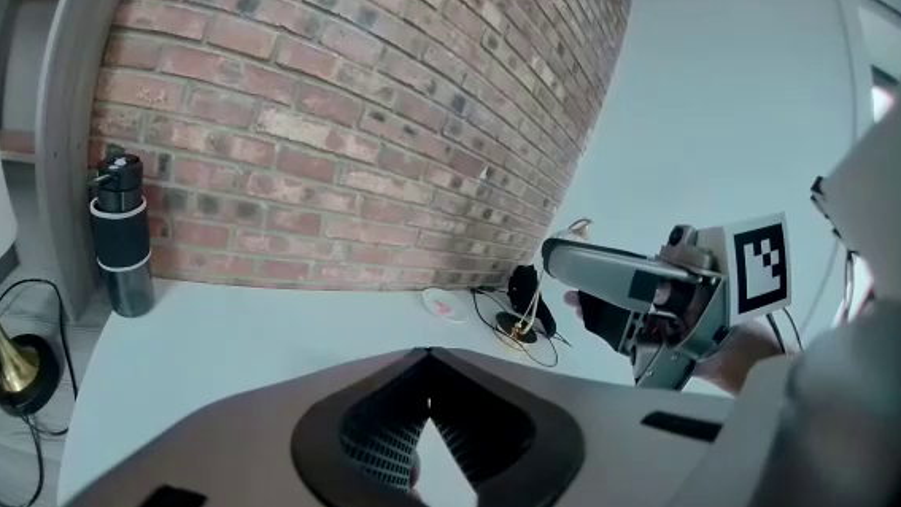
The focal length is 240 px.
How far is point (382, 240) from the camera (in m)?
0.58
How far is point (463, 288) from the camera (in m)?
0.86
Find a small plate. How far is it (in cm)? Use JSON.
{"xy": [445, 304], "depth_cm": 70.9}
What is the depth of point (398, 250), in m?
0.62
